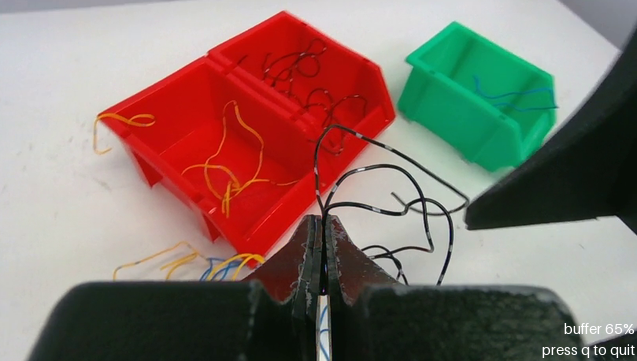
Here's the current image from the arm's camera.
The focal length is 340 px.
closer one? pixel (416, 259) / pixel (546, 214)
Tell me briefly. Pixel (546, 214), by the look of it.
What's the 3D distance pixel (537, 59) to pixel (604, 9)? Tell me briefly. About 24.1 centimeters apart.
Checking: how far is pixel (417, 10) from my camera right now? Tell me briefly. Estimated at 59.4 centimeters.
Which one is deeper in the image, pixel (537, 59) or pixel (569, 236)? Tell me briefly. That would be pixel (537, 59).
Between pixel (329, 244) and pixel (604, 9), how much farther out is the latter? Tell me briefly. 53.2 centimeters.
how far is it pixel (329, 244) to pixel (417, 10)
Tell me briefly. About 60.9 centimeters, straight-line.
